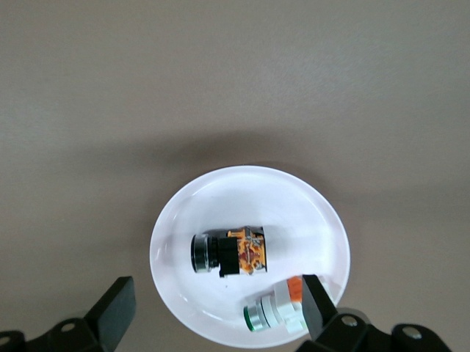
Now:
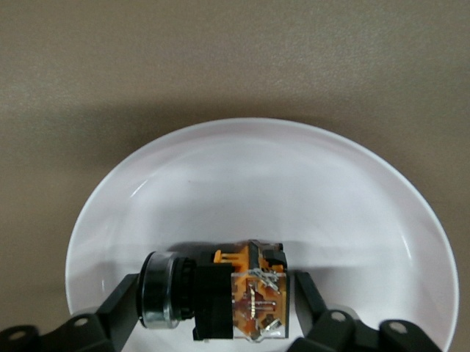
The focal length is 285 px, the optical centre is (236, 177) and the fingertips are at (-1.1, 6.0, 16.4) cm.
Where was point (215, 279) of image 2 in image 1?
[229, 244]
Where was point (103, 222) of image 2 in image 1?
[167, 221]
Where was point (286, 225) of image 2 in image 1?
[264, 216]
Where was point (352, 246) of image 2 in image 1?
[298, 225]
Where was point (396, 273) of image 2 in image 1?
[322, 239]
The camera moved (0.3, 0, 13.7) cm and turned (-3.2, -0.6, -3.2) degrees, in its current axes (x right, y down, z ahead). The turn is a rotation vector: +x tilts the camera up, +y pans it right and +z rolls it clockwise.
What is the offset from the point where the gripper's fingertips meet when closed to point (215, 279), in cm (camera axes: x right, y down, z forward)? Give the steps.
Same point in image 1: (229, 244)
Lens distortion: small
Corrected for the turn = (229, 244) rotated by (3.2, 0.6, 3.2) degrees = (229, 227)
Shift in y = 227 - 279 = -52 px
Pixels from centre = 227 - 177 = 50 px
Depth = (focal length · move down - pixels from centre · move ahead) / shift = (285 · 0 - 50 · 13.7) / (-52) = (0 - 685) / (-52) = -685 / (-52) = 13.2 cm
Right of the camera = (x - centre x) · depth / focal length = (215 - 236) · 13.2 / 285 = -1.0 cm
Down from the camera = (y - centre y) · depth / focal length = (279 - 177) · 13.2 / 285 = 4.7 cm
From the fingertips = (right, down, depth) - fingertips = (-1.0, 4.7, 13.2) - (-1.1, 6.0, 16.4) = (0.1, -1.3, -3.2) cm
Would the fingertips close on that exact spot? maybe
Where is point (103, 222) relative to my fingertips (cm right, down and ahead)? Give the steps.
Same point in image 1: (167, 221)
Lens distortion: small
Corrected for the turn = (167, 221) rotated by (3.2, 0.6, 3.2) degrees = (169, 201)
Shift in x = 169 - 103 = 66 px
Pixels from centre = 169 - 236 = -67 px
Depth = (focal length · move right - pixels from centre · move ahead) / shift = (285 · 0.3 - (-67) · 13.7) / 66 = (85.5 - (-917.9)) / 66 = 1003.4 / 66 = 15.2 cm
Right of the camera = (x - centre x) · depth / focal length = (103 - 236) · 15.2 / 285 = -7.1 cm
Down from the camera = (y - centre y) · depth / focal length = (222 - 177) · 15.2 / 285 = 2.4 cm
From the fingertips = (right, down, depth) - fingertips = (-7.1, 2.4, 15.2) - (-1.1, 6.0, 16.4) = (-6.0, -3.6, -1.2) cm
Would the fingertips close on that exact spot? no
